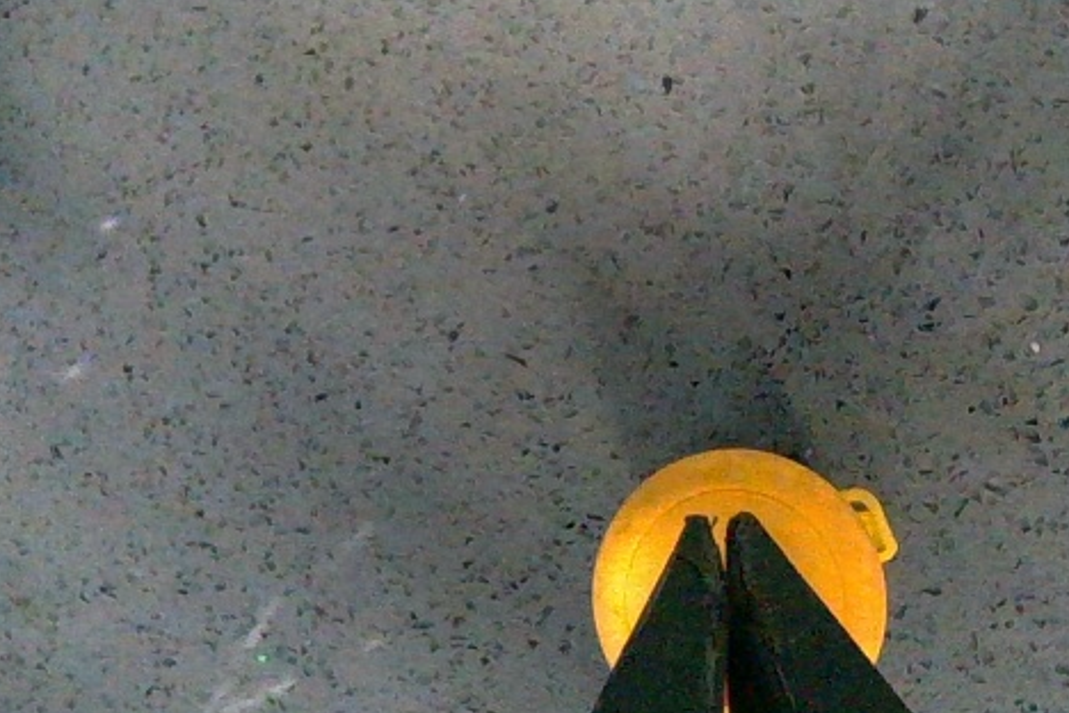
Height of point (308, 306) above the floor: 0.0 cm
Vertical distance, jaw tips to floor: 8.6 cm
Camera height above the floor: 18.8 cm
